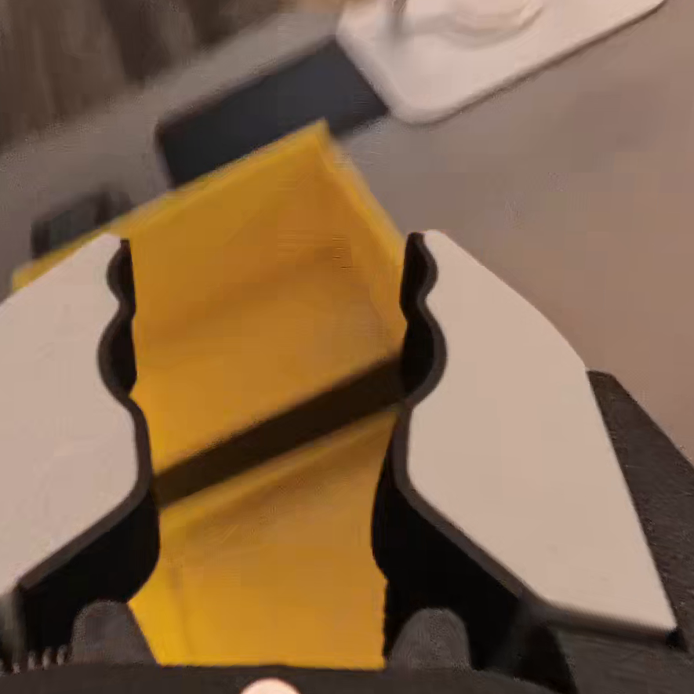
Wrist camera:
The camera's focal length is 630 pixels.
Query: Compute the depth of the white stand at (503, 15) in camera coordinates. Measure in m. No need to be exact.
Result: ~0.49 meters
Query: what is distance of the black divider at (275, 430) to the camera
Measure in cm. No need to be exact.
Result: ~34 centimeters
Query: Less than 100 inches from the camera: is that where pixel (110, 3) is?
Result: yes
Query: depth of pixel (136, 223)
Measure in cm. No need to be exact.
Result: ~36 centimeters
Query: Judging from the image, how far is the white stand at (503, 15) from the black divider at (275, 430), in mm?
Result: ~380 millimeters
